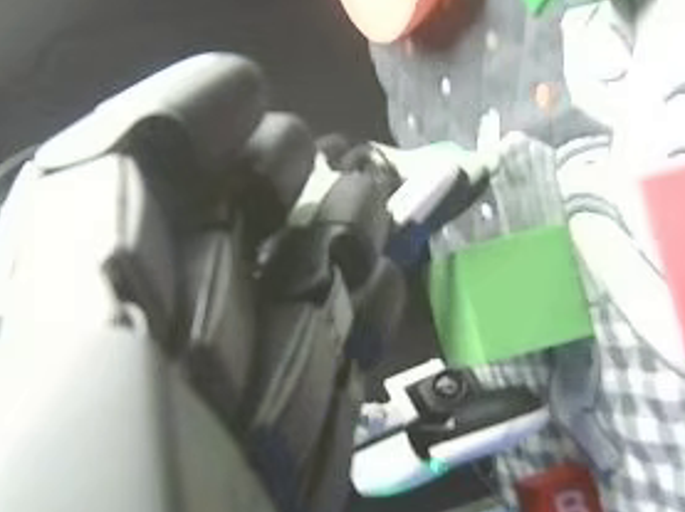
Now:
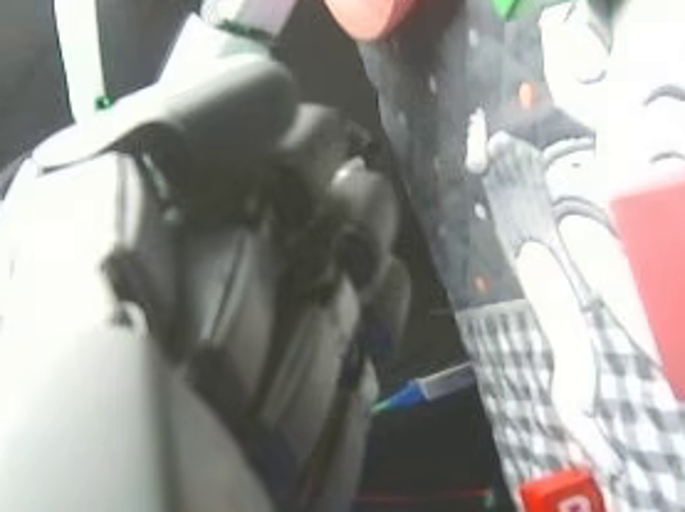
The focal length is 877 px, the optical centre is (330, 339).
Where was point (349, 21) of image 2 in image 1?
[367, 23]
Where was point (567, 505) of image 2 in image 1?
[561, 500]
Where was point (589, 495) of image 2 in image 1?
[584, 490]
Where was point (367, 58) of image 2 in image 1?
[379, 61]
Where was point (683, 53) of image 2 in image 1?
out of view
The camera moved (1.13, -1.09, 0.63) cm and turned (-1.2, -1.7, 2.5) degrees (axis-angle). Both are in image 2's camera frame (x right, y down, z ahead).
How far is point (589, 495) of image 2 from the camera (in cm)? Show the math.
In image 1: (584, 490)
Lens distortion: small
With the camera's turn undone = (584, 490) rotated by (1.2, 1.7, -2.5) degrees = (618, 461)
Shift in y = 461 - 495 = -34 px
Pixels from centre = 461 - 339 = 122 px
Depth = (focal length * move down - pixels from centre * move ahead) / shift = (877 * (-1.09) - 122 * 0.63) / (-34) = (-955.93 - 76.86) / (-34) = -1032.79 / (-34) = 30.4 cm
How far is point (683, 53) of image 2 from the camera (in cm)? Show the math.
In image 1: out of view, so can't triangulate
Depth by eye: about 17.1 cm
